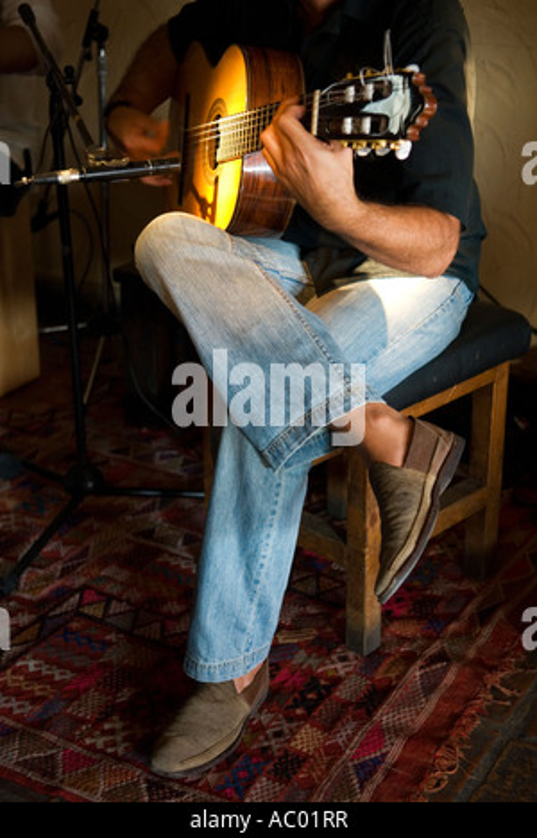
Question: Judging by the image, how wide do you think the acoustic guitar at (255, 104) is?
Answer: 31 centimetres

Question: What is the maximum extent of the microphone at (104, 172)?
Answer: 28 centimetres

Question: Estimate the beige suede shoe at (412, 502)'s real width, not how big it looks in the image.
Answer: 11 centimetres

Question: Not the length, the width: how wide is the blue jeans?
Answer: 42 centimetres

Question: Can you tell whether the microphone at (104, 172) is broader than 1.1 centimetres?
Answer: yes

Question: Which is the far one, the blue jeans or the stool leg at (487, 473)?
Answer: the stool leg

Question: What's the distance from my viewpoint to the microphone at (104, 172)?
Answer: 238 centimetres

